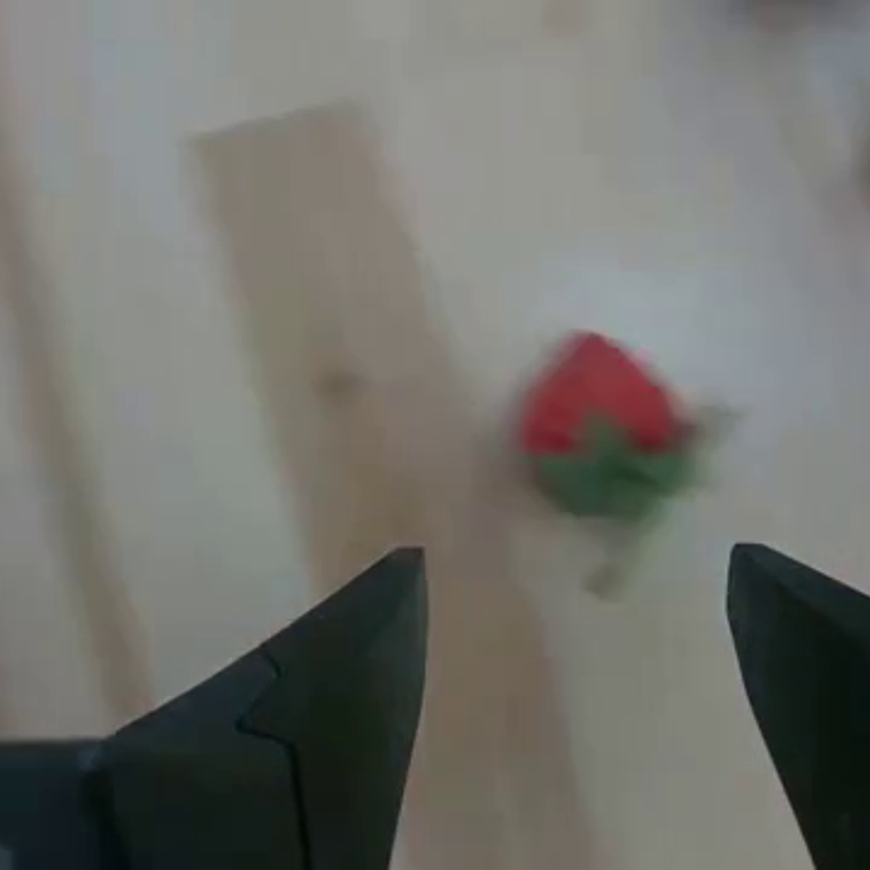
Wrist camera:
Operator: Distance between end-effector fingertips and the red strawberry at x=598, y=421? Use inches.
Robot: About 1.3 inches straight-line.
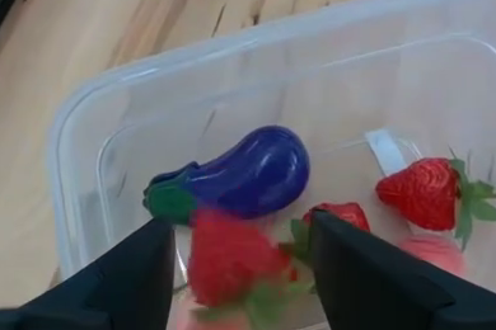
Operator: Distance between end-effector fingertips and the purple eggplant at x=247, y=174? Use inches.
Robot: About 2.7 inches straight-line.
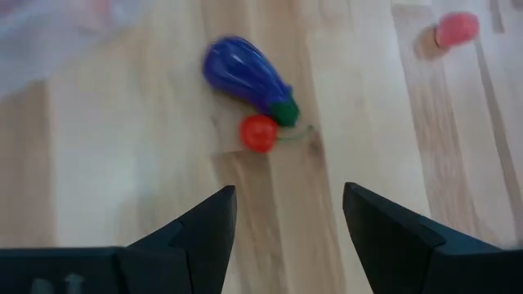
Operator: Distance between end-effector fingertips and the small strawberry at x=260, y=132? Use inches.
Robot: About 2.8 inches straight-line.
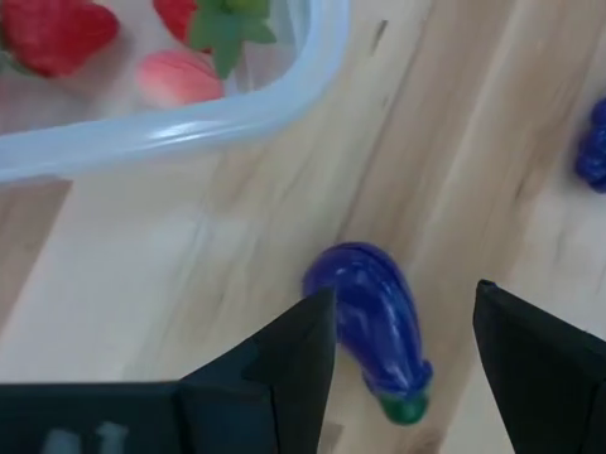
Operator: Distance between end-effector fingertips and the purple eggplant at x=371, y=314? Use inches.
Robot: About 1.3 inches straight-line.
